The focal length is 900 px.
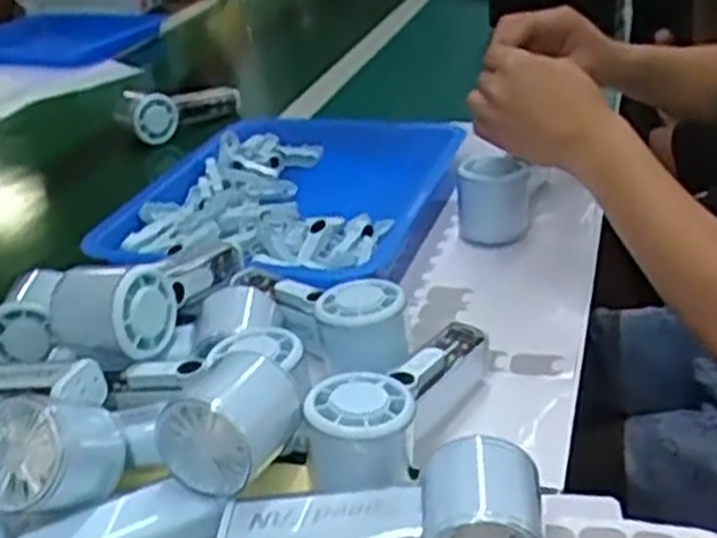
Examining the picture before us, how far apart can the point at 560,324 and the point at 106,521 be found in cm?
31.8

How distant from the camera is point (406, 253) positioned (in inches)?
29.43

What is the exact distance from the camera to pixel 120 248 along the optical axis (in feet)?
2.43

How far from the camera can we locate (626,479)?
76.0 centimetres

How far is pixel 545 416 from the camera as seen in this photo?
0.55 m

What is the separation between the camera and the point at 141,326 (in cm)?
54.4

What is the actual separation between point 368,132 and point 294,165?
85 millimetres

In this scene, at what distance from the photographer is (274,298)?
0.61 meters

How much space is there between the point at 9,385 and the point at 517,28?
499 mm

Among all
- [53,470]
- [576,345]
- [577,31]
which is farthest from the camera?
[577,31]

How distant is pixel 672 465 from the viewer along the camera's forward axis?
0.73m

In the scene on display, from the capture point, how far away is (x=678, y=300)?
0.56 m

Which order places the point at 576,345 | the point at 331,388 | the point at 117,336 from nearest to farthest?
the point at 331,388
the point at 117,336
the point at 576,345

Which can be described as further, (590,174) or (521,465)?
(590,174)

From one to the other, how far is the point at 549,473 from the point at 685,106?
49.7 centimetres

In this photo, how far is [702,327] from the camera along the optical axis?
1.827ft

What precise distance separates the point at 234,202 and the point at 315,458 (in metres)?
0.39

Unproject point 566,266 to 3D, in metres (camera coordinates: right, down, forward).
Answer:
(0.155, -0.002, 0.676)

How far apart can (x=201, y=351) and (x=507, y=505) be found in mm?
234

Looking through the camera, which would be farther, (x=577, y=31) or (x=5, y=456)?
(x=577, y=31)

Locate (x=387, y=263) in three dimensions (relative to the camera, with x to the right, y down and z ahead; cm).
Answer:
(2.3, -0.4, 71.4)

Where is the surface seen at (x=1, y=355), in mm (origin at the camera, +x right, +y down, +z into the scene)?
(-243, 59, 606)

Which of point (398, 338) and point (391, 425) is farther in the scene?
point (398, 338)
